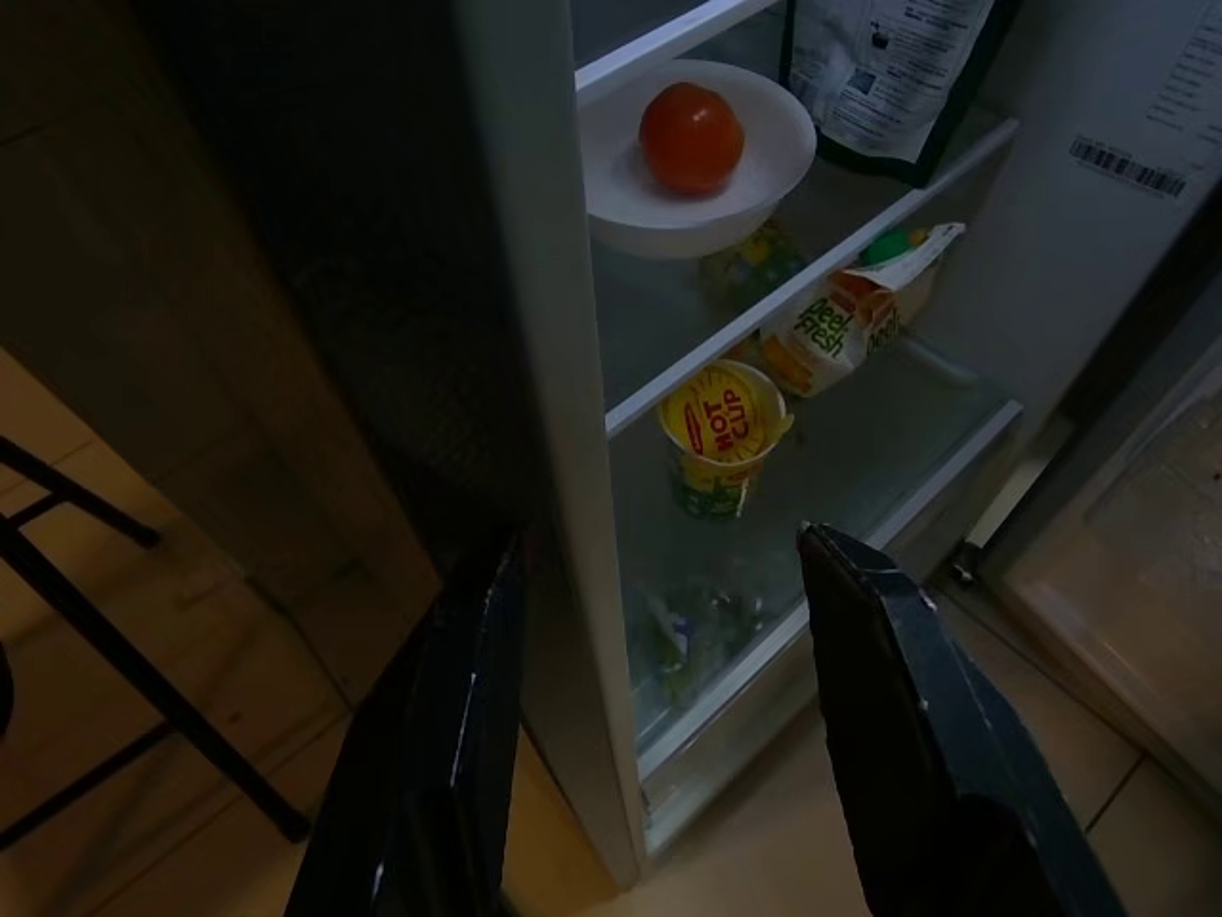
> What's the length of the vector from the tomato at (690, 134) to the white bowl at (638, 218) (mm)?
66 millimetres
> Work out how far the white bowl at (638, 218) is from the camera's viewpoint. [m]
0.425 metres
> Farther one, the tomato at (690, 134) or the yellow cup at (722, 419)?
the yellow cup
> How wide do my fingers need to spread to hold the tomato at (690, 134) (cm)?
6.2 centimetres
